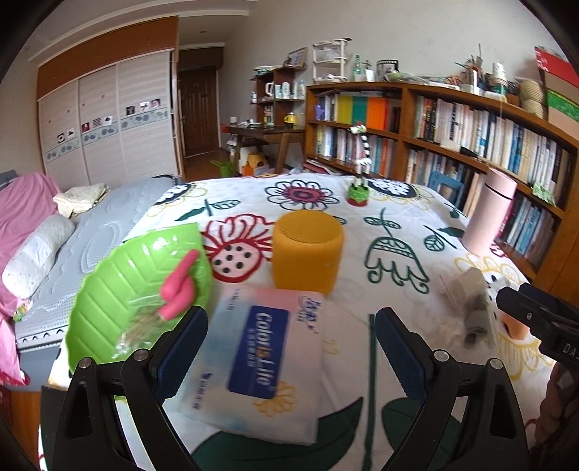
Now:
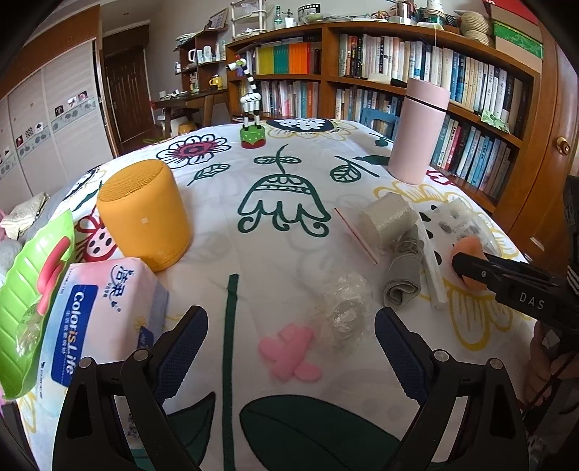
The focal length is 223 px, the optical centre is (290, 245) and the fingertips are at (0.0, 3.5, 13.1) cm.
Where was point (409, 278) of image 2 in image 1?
[483, 326]
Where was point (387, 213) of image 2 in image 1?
[472, 284]
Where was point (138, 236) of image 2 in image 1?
[313, 275]
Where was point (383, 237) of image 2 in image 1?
[467, 299]
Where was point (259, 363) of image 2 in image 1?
[394, 377]
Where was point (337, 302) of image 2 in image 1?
[446, 340]
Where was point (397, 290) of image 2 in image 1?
[473, 334]
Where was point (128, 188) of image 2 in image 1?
[320, 237]
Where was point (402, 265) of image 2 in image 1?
[477, 318]
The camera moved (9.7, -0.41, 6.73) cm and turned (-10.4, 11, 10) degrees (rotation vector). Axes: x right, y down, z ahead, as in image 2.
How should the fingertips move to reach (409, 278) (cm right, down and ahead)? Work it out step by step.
Same point in image 1: (483, 326)
Lens distortion: too large to triangulate
Estimated depth ≈ 14.1 cm
Right of the camera ≈ 8.5 cm
Down from the camera ≈ 2.3 cm
Offset = (right, down, depth) - fingertips = (8.5, 2.3, 14.1) - (0.0, 3.5, 13.1) = (8.5, -1.2, 1.0) cm
Would closing now pinch that exact spot? no
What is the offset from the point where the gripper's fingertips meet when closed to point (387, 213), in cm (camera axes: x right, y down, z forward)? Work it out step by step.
Same point in image 1: (472, 284)
Lens distortion: too large to triangulate
Estimated depth ≈ 17.1 cm
Right of the camera ≈ 8.0 cm
Down from the camera ≈ -2.6 cm
Offset = (right, down, depth) - fingertips = (8.0, -2.6, 17.1) - (0.0, 3.5, 13.1) = (8.0, -6.1, 4.0) cm
Would closing now pinch that exact spot? no
